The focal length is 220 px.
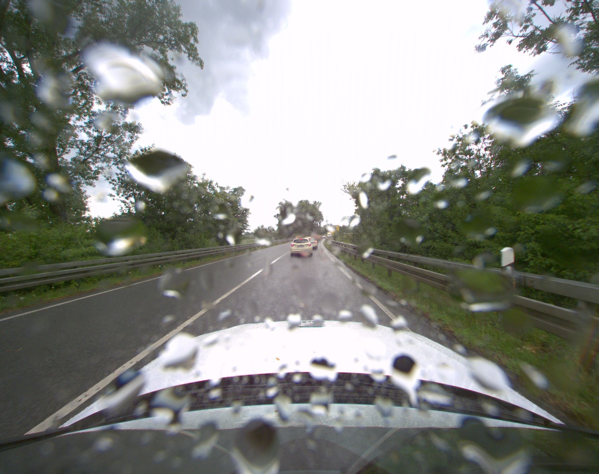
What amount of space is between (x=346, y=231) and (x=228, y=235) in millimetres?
13463

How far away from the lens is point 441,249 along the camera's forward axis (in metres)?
6.96

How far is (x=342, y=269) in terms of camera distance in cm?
1035

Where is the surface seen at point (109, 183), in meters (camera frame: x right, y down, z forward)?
(-15.18, -4.03, 17.54)

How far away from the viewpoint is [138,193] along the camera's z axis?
17184mm

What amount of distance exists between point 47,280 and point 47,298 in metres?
0.49

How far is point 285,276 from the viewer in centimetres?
865

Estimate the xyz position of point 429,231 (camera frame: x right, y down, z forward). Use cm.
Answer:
(447, -16, 798)

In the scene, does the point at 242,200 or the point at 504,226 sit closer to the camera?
the point at 504,226

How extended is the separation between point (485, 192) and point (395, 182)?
13011mm

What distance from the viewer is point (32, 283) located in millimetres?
5724

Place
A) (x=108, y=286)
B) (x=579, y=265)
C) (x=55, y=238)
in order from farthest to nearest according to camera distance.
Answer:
(x=55, y=238) > (x=108, y=286) > (x=579, y=265)

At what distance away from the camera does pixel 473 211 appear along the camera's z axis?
6.61 metres

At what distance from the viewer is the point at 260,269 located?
35.7ft

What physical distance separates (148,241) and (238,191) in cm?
1761

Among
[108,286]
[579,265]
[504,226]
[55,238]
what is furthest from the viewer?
[55,238]

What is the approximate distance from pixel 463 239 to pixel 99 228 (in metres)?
18.3

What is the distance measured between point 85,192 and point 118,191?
2.14 m

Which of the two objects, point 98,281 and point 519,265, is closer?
point 519,265

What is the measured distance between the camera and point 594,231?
114 inches

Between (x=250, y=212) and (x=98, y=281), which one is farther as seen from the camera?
(x=250, y=212)

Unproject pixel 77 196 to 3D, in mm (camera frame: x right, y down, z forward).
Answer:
(-14752, -2538, 14649)

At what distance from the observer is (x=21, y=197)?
46.5 feet
